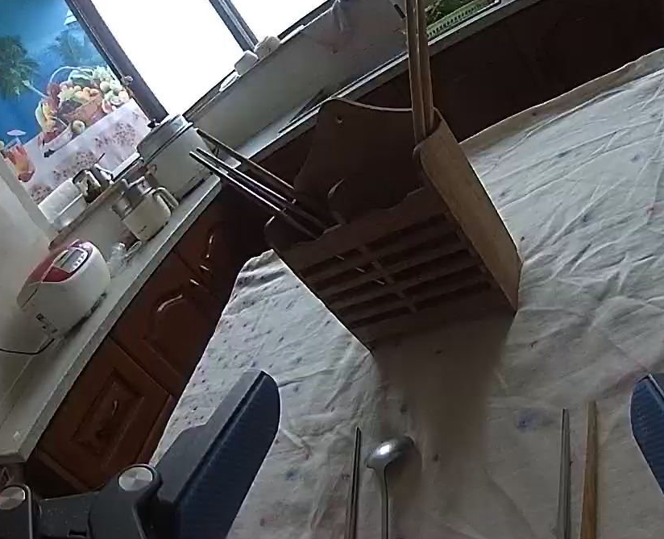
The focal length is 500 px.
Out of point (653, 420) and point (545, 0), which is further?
point (545, 0)

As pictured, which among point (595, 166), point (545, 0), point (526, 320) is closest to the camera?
point (526, 320)

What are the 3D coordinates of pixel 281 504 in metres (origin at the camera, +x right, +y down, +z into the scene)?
(-0.046, 0.176, 0.347)

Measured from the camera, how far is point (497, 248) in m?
0.34

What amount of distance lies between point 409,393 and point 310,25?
5.877 feet

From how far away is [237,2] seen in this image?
204.5 centimetres

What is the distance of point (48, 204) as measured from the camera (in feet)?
5.70

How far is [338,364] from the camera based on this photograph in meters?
0.44

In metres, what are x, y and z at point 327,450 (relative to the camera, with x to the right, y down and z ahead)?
(-0.008, 0.136, 0.359)

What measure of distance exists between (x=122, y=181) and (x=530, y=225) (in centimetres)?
165.1

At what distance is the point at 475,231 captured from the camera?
0.32m

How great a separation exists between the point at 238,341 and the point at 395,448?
355mm

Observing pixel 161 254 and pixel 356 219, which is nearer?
pixel 356 219

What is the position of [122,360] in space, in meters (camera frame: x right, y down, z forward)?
(-0.552, 0.234, 1.197)

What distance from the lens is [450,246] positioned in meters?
0.32

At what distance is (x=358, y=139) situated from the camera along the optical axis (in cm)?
36.8

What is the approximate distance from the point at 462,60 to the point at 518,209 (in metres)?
0.94

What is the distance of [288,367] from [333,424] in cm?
12.5

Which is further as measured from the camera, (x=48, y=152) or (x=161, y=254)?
(x=48, y=152)

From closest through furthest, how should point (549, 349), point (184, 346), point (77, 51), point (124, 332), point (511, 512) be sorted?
point (511, 512)
point (549, 349)
point (124, 332)
point (184, 346)
point (77, 51)

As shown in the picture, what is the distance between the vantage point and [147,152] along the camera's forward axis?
6.406 ft

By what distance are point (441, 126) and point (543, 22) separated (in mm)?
1024

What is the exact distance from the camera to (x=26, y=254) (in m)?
1.55
